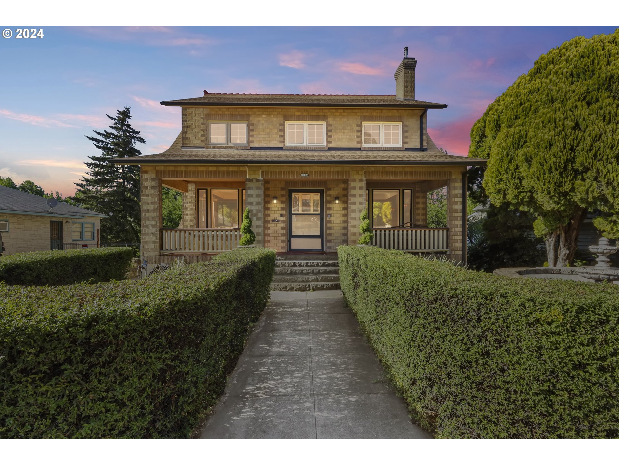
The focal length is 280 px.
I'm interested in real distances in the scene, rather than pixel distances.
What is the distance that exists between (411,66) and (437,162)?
601cm

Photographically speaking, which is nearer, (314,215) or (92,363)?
(92,363)

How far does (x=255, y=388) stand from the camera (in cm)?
338

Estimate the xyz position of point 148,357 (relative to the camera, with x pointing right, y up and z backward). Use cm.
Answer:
(-111, -87, -196)

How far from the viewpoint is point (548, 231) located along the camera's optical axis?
375 inches

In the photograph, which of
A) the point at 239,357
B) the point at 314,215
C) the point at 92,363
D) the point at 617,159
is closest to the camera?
the point at 92,363

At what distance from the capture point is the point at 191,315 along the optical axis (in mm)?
2375

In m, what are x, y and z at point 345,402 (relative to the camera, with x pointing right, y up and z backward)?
(0.40, -1.87, -3.12)

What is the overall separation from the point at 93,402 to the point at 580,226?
1305cm

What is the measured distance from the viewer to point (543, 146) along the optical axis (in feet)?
26.7

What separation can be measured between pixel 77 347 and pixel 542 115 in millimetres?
11270

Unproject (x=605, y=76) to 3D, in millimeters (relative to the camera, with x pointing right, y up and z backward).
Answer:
(7851, 4124, -7504)

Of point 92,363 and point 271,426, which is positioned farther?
point 271,426

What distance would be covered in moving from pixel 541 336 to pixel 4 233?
2250 cm

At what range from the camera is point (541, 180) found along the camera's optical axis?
827cm

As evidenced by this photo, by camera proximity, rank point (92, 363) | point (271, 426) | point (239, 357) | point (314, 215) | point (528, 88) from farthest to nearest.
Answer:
1. point (314, 215)
2. point (528, 88)
3. point (239, 357)
4. point (271, 426)
5. point (92, 363)

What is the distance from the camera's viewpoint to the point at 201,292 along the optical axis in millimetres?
2543

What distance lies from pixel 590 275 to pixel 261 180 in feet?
32.3

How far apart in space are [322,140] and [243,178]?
3.92 m

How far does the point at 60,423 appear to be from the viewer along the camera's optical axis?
1.68 m

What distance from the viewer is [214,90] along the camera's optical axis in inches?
523

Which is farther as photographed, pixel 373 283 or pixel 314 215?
pixel 314 215

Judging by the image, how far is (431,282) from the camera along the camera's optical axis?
8.66 ft
